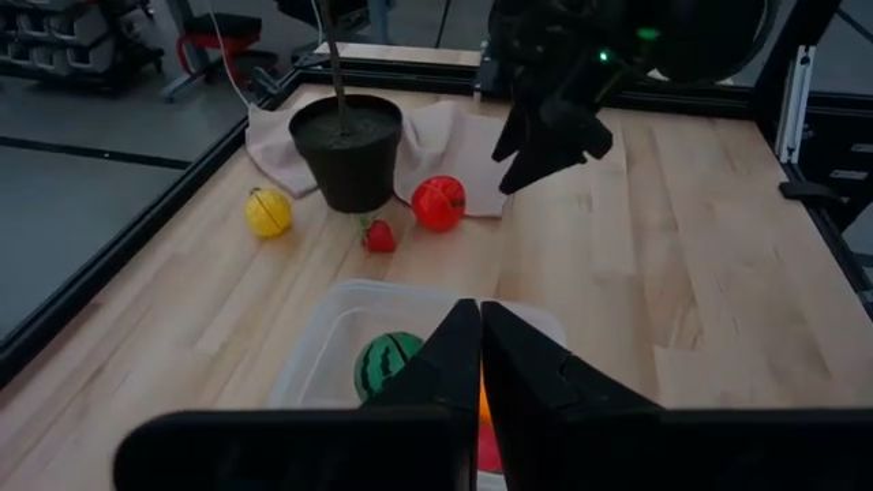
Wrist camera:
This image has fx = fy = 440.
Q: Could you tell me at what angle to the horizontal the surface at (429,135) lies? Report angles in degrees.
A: 3 deg.
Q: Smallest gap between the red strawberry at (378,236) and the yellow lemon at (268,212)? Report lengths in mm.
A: 90 millimeters.
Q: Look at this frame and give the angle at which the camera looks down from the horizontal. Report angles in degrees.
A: 45 deg.
